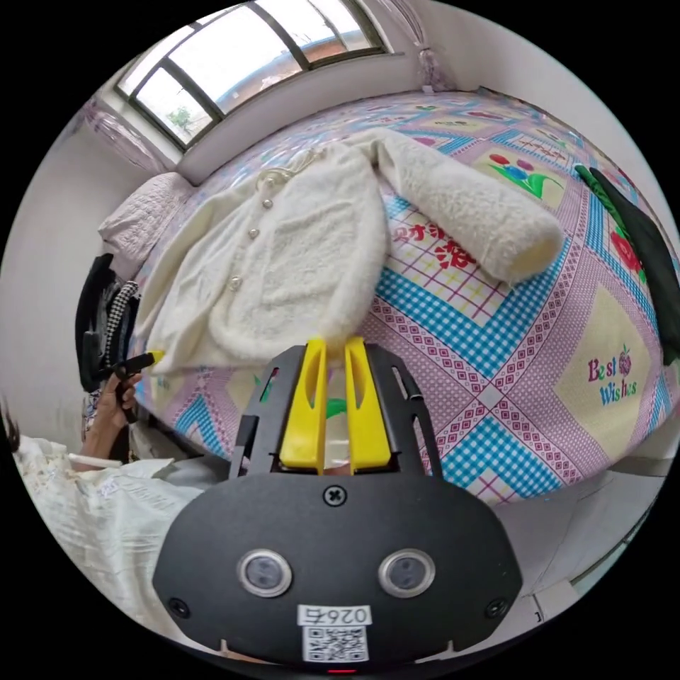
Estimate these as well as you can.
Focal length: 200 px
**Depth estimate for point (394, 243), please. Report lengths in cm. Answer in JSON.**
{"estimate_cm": 22.6}

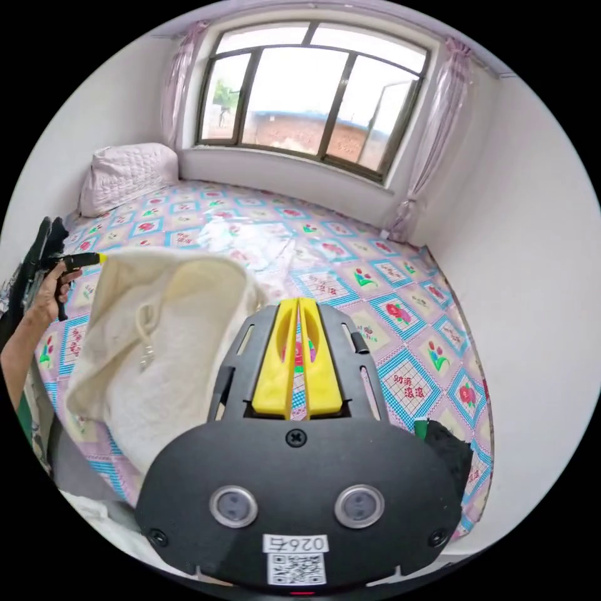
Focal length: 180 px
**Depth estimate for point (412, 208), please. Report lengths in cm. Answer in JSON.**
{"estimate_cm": 119.4}

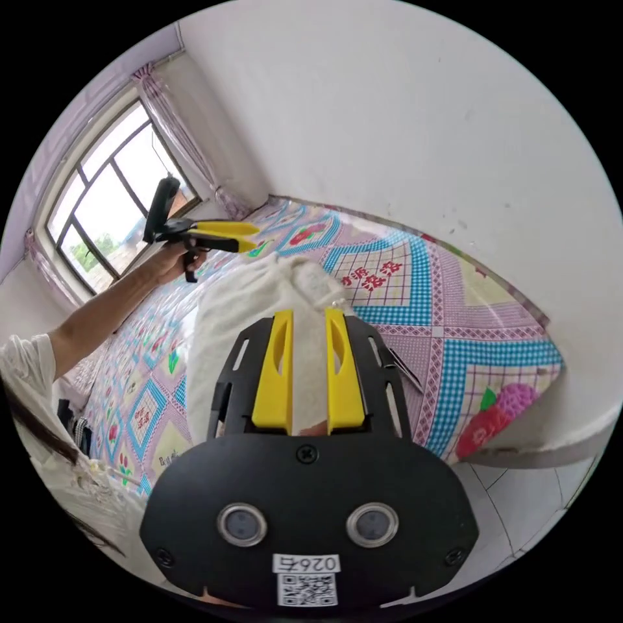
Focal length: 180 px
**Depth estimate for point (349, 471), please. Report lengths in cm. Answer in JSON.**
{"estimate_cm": 4.0}

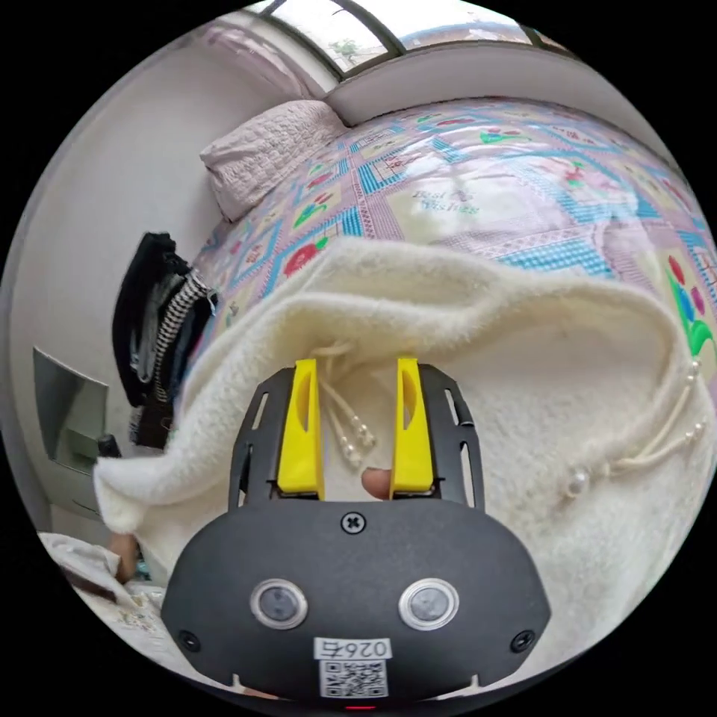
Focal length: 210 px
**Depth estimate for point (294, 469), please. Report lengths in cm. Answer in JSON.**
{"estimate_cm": 6.3}

